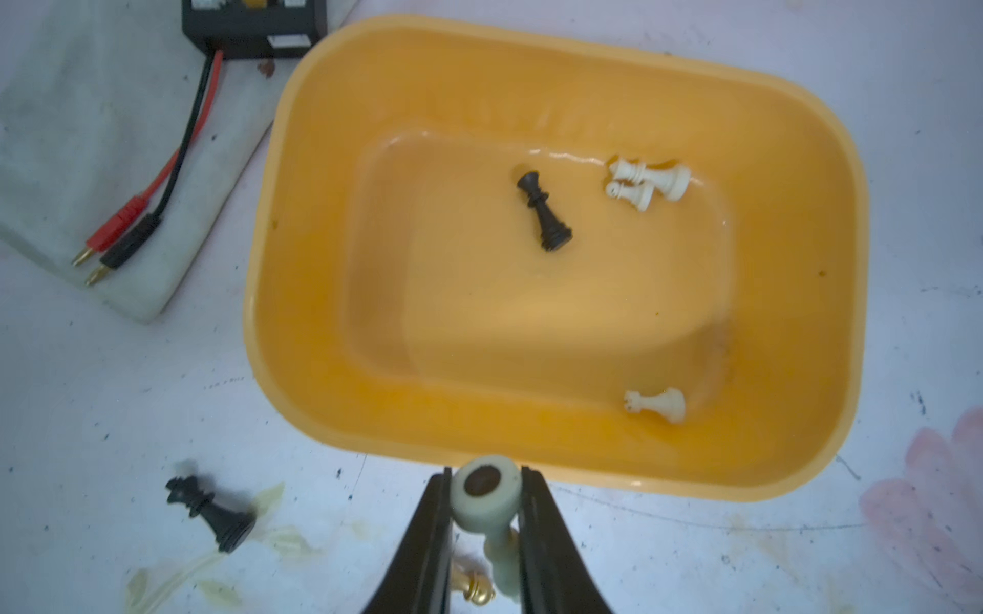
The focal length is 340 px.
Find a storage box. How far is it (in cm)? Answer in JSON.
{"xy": [787, 266], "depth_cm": 16.8}
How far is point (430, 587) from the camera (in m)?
0.07
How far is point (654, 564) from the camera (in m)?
0.19
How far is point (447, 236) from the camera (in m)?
0.20
